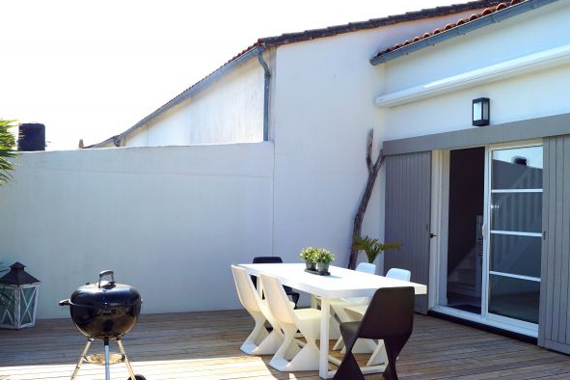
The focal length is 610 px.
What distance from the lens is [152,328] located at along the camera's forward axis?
7.49m

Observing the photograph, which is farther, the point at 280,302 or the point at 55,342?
the point at 55,342

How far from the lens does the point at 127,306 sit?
438 cm

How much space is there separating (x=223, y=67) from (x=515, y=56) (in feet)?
16.9

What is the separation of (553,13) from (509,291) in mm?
3287

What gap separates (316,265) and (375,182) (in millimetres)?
3542

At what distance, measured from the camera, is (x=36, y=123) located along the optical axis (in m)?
10.9

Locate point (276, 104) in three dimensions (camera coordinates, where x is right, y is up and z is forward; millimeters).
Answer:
(-125, 1254, 9030)

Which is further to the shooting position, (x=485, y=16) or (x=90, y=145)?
(x=90, y=145)

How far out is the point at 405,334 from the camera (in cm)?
510

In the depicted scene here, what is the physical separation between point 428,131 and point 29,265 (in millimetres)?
5590

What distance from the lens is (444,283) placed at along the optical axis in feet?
28.6

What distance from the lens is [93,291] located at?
4364 millimetres

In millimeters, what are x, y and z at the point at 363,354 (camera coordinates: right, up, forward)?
(821, -1724, 6404)

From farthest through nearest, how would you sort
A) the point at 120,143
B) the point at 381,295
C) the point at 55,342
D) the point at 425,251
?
the point at 120,143
the point at 425,251
the point at 55,342
the point at 381,295

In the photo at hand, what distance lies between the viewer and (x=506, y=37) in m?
7.37

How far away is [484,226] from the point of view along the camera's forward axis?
304 inches

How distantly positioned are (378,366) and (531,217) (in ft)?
9.26

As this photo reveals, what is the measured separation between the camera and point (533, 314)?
7124 mm

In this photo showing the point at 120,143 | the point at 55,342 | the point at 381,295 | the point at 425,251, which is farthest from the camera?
the point at 120,143

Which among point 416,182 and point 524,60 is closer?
point 524,60

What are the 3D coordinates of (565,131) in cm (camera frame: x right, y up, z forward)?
(298, 62, 644)

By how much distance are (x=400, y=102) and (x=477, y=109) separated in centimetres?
163
